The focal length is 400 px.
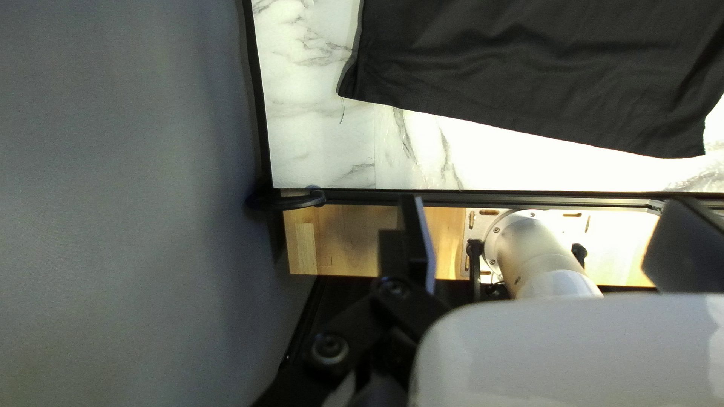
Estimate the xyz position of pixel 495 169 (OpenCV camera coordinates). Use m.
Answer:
(0.186, -0.064, 0.588)

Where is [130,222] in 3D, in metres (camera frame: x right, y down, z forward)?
(-0.206, 0.007, 0.364)

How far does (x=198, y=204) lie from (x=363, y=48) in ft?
0.934

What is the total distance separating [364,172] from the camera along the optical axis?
0.610 meters

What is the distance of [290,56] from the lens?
553mm

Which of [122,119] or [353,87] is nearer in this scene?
[122,119]

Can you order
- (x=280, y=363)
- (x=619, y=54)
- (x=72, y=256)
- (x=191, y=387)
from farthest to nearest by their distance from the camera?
(x=280, y=363) → (x=619, y=54) → (x=191, y=387) → (x=72, y=256)

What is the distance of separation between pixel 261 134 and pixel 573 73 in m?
0.425

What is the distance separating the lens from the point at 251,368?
2.121 ft

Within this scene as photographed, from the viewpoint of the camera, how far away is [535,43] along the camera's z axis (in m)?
0.513

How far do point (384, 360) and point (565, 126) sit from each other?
1.758 feet

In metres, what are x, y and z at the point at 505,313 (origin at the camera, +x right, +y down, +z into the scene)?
(0.027, 0.019, 0.080)

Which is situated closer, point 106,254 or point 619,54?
point 106,254

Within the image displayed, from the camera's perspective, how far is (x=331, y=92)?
0.568m

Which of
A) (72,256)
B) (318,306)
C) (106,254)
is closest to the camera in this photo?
(72,256)

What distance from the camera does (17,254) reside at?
0.862 feet

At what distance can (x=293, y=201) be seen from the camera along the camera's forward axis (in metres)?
0.604

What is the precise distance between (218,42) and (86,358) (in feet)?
1.220

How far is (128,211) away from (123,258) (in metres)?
0.041

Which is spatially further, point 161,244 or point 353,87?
point 353,87

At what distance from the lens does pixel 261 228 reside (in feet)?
2.198

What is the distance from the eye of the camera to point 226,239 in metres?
0.546

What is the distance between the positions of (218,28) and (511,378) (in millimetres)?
540
